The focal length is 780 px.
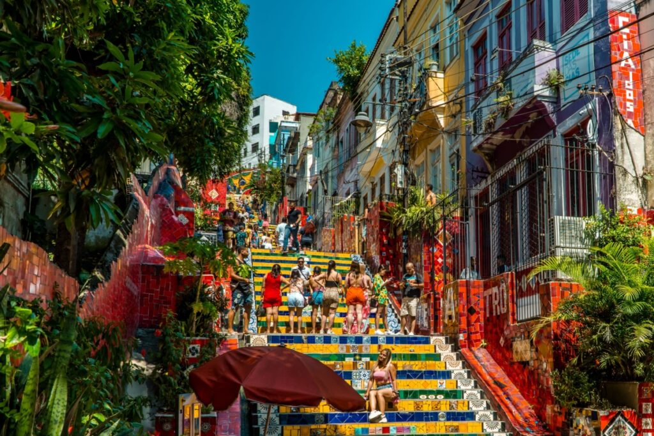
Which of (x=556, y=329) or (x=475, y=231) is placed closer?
(x=556, y=329)

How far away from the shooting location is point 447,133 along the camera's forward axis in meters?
20.1

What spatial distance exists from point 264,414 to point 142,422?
1.72 m

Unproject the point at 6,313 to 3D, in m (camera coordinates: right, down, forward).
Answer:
(-2.43, 0.72, 5.93)

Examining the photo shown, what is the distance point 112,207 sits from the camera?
7117 millimetres

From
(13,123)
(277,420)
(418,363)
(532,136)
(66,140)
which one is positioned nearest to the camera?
(13,123)

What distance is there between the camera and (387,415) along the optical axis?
11.8m

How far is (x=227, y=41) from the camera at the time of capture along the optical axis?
1580 cm

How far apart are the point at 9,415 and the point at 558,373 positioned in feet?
25.7

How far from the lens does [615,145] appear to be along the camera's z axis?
13.4 m

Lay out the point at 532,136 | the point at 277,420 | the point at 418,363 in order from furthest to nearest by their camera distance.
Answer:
1. the point at 532,136
2. the point at 418,363
3. the point at 277,420

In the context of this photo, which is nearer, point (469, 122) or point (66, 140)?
point (66, 140)

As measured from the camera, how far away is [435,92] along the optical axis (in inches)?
891

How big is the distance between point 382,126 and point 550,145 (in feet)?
54.5

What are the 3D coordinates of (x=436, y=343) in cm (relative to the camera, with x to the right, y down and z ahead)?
(204, 234, 1459)

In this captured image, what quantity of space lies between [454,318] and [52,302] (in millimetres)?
8500

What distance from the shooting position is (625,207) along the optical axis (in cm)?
1227

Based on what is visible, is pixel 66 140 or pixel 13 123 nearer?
pixel 13 123

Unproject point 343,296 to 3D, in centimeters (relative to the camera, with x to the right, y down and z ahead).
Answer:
(38, 185, 1844)

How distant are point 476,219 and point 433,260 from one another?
2.95 m

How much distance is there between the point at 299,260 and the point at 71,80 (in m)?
10.1

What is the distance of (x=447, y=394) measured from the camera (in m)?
12.8

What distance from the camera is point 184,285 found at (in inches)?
529
